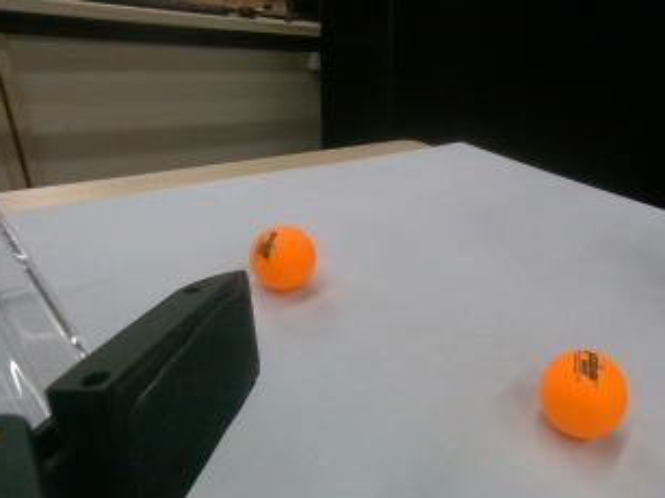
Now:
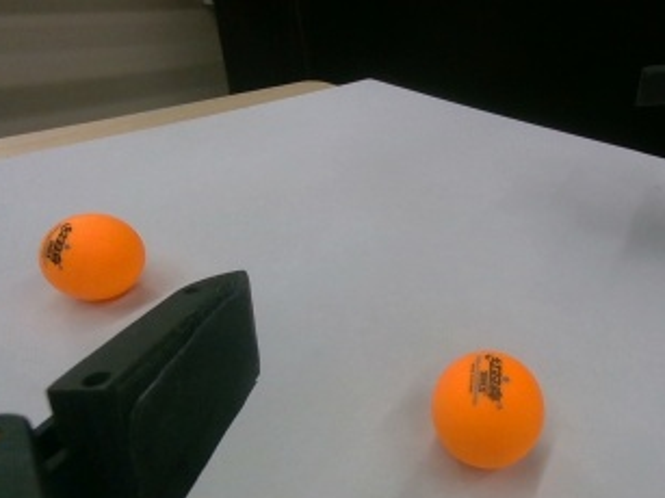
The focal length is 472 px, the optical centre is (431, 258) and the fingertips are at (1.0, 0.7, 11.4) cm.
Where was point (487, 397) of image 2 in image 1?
[587, 378]
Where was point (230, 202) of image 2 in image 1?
[361, 232]
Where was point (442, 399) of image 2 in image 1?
[550, 378]
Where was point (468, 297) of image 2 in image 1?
[558, 321]
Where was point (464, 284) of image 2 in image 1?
[555, 311]
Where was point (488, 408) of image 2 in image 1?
[587, 385]
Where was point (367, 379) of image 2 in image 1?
[481, 369]
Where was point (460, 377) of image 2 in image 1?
[565, 363]
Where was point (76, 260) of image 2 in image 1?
[277, 258]
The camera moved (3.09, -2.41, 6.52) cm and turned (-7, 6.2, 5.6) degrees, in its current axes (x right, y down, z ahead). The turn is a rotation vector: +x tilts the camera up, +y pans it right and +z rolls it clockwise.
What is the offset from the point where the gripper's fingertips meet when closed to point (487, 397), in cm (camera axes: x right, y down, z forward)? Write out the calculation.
In image 1: (587, 378)
Lens distortion: small
Without the rotation = (587, 378) rotated by (7, -6.2, -5.6) degrees = (537, 303)
Disparity in y = 303 - 397 = -94 px
Pixels from centre = 303 - 258 = 45 px
Depth = (focal length · move down - pixels from centre · move ahead) / disparity = (472 · (-2.41) - 45 · 6.52) / (-94) = (-1137.52 - 293.4) / (-94) = -1430.92 / (-94) = 15.2 cm
Right of the camera = (x - centre x) · depth / focal length = (487 - 431) · 15.2 / 472 = 1.8 cm
Down from the camera = (y - centre y) · depth / focal length = (397 - 258) · 15.2 / 472 = 4.5 cm
From the fingertips = (right, down, depth) - fingertips = (1.8, 4.5, 15.2) - (1.0, 0.7, 11.4) = (0.8, 3.8, 3.8) cm
Between the fingers? no
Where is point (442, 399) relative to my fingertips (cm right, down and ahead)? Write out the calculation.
In image 1: (550, 378)
Lens distortion: small
Without the rotation = (550, 378) rotated by (7, -6.2, -5.6) degrees = (503, 307)
Disparity in y = 307 - 399 = -92 px
Pixels from centre = 307 - 258 = 49 px
Depth = (focal length · move down - pixels from centre · move ahead) / disparity = (472 · (-2.41) - 49 · 6.52) / (-92) = (-1137.52 - 319.48) / (-92) = -1457 / (-92) = 15.8 cm
Right of the camera = (x - centre x) · depth / focal length = (442 - 431) · 15.8 / 472 = 0.4 cm
Down from the camera = (y - centre y) · depth / focal length = (399 - 258) · 15.8 / 472 = 4.7 cm
From the fingertips = (right, down, depth) - fingertips = (0.4, 4.7, 15.8) - (1.0, 0.7, 11.4) = (-0.6, 4.0, 4.4) cm
Between the fingers? no
